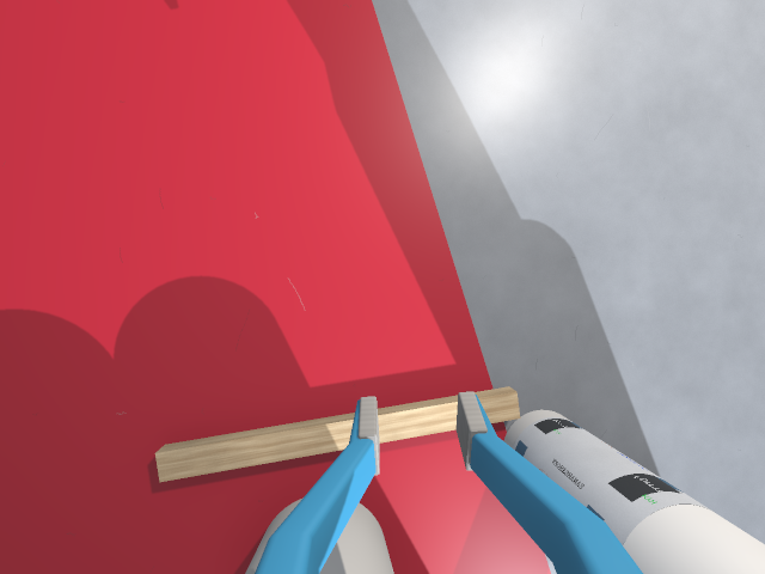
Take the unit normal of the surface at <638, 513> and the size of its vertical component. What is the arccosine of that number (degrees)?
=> About 90°
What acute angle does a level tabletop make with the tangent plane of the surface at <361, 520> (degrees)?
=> About 84°
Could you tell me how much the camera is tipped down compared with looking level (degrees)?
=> About 85°
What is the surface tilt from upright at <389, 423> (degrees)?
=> About 90°
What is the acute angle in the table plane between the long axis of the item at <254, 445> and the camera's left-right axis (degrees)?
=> About 8°
